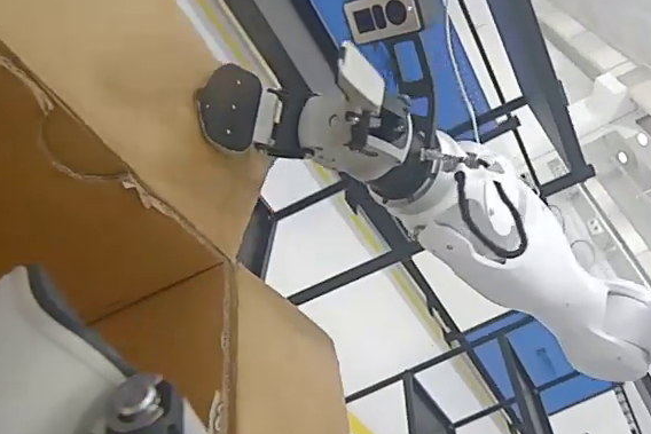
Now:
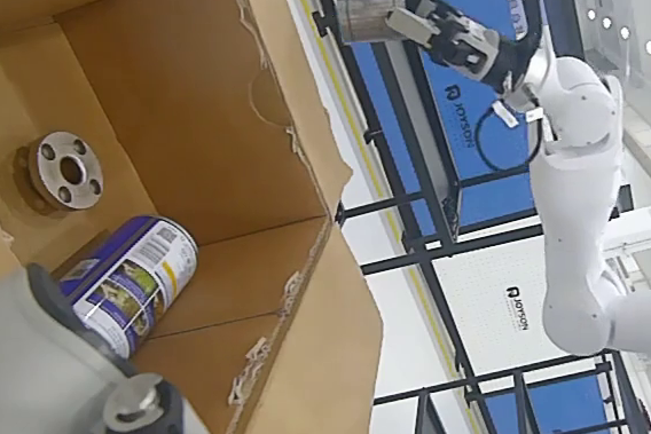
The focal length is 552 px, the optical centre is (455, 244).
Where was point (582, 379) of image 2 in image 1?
hidden
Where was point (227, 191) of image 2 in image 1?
hidden
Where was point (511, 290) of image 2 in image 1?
hidden
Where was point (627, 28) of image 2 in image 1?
out of view
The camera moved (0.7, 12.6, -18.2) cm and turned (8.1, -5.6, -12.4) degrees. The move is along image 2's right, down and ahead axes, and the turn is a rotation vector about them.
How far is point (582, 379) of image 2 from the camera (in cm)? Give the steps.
Same point in image 1: hidden, so can't triangulate
Depth: about 314.2 cm
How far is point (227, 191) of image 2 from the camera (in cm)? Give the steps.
Same point in image 1: hidden, so can't triangulate
Depth: about 48.0 cm
